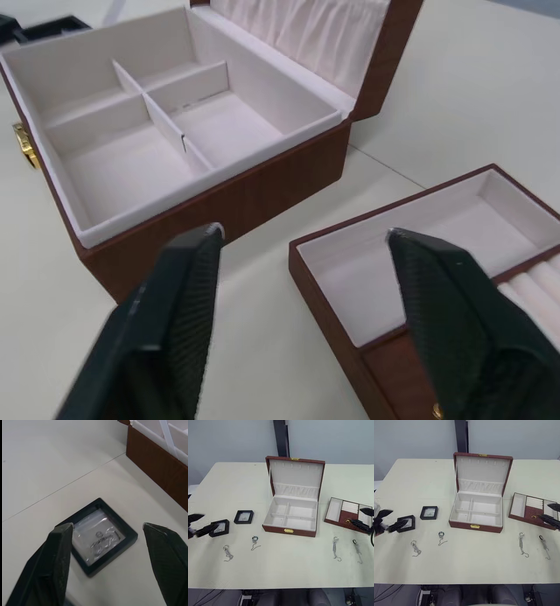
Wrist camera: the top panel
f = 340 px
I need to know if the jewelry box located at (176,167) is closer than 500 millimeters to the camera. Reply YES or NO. YES
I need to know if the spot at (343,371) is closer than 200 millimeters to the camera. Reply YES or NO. YES
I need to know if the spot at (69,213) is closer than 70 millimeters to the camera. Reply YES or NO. NO
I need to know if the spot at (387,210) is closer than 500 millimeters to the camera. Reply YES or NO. YES
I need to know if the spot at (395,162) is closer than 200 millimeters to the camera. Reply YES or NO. NO
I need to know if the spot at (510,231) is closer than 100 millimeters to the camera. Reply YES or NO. NO
